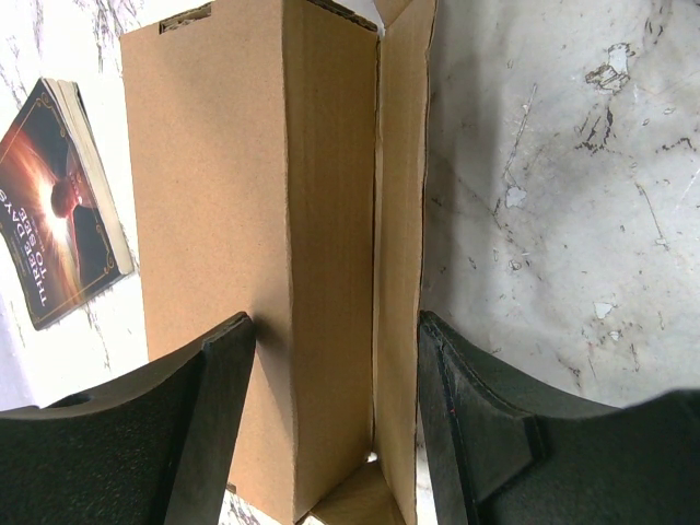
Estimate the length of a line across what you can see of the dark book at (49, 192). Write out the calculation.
Actual size ≈ 15.0 cm
Edge pixels: (23, 109), (84, 302)
Apparent size = √((84 − 23)² + (302 − 109)²) = 202 px
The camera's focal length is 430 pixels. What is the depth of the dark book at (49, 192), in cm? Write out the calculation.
Distance = focal length × actual size ÷ apparent size = 430 × 15.0 ÷ 202 = 31.9 cm
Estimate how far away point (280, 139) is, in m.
0.126
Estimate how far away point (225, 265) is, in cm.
15.0
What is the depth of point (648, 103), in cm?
11.5
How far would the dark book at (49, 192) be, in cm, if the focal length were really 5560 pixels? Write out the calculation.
Distance = focal length × actual size ÷ apparent size = 5560 × 15.0 ÷ 202 = 412.9 cm
